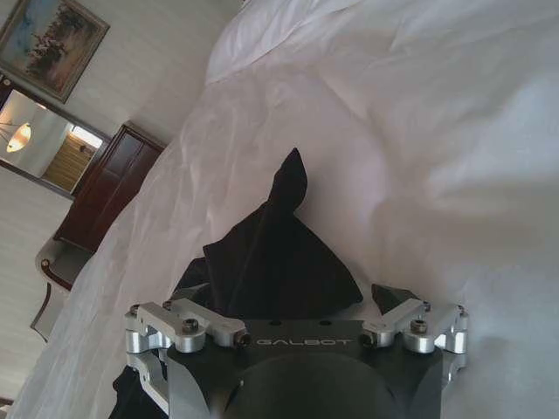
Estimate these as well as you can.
The depth of the sleeve located at <278, 257> is 10.0 inches.
From the lens, the spot at <253, 58> is about 32.5 inches away.
From the lens, the spot at <364, 202> is about 9.0 inches away.
The sleeve located at <278, 257> and the spot at <40, 326> sit about 160.3 inches from each other.
